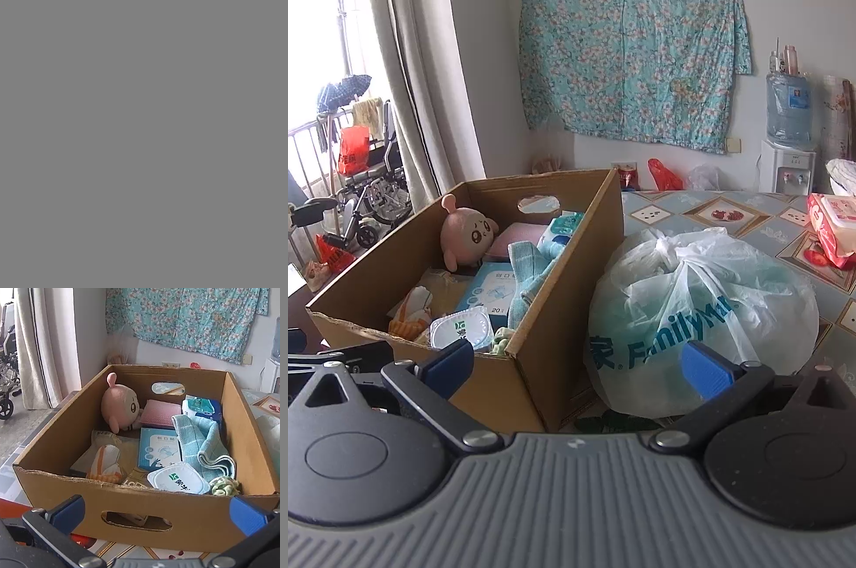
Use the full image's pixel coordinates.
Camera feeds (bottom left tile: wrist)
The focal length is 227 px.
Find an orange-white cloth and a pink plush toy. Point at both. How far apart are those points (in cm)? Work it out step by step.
Orange-white cloth: at (106, 462), depth ≈ 31.3 cm
Pink plush toy: at (119, 409), depth ≈ 41.8 cm
Gap in the image plane ≈ 9.0 cm
Depth gap = 41.8 − 31.3 = 10.5 cm
Straight-line distance = √(gap in the image plane² + depth gap²) = √(9.0² + 10.5²) = 13.8 cm
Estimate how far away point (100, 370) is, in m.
1.755
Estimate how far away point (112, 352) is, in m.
1.841
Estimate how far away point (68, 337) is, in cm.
128.5
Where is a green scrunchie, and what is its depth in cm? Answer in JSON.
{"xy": [225, 485], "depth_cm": 25.5}
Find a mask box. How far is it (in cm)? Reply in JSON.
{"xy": [158, 449], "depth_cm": 38.0}
